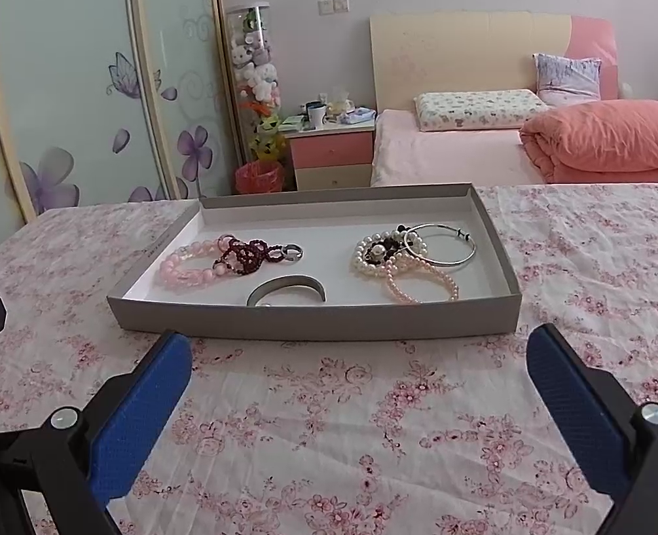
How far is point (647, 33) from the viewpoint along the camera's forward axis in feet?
5.321

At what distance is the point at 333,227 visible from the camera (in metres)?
0.438

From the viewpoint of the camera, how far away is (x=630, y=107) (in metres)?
1.003

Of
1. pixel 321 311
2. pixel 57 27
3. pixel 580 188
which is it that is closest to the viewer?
pixel 321 311

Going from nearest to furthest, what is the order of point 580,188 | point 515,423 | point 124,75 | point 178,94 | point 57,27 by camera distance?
point 515,423 → point 580,188 → point 57,27 → point 124,75 → point 178,94

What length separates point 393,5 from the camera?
6.176ft

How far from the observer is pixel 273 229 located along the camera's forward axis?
1.487 ft

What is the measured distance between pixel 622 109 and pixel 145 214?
1.397 metres

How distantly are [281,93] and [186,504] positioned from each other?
2.375 metres

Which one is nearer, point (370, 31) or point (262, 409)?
point (262, 409)

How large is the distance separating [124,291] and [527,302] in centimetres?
34.3

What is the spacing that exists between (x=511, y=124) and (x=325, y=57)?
1128 mm

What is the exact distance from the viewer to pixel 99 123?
123.9 cm

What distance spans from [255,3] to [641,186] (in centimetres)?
211.3

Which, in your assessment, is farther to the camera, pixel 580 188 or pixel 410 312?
pixel 580 188

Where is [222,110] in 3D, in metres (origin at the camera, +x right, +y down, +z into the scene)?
(-0.641, -0.902, 2.189)

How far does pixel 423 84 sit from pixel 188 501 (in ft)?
7.352

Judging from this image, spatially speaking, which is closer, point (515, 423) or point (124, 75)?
point (515, 423)

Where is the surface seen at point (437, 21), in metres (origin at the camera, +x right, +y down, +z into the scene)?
(0.579, -1.326, 1.841)

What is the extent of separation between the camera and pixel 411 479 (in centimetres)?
19.1

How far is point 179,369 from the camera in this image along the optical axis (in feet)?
0.354

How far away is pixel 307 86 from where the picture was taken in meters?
2.208

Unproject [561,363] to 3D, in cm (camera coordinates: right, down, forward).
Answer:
(5.7, 2.6, 8.8)
